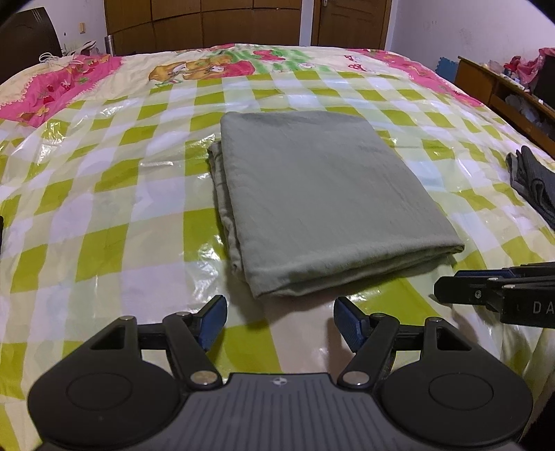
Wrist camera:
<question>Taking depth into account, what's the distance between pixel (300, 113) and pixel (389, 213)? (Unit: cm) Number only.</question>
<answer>17</answer>
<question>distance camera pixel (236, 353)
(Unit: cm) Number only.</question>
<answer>16</answer>
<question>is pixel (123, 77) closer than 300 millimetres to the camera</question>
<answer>no</answer>
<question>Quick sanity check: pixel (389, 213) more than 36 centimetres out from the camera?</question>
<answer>no</answer>
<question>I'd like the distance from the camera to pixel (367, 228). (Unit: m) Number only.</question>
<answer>0.19</answer>
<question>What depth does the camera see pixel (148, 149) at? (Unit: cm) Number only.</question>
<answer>29</answer>
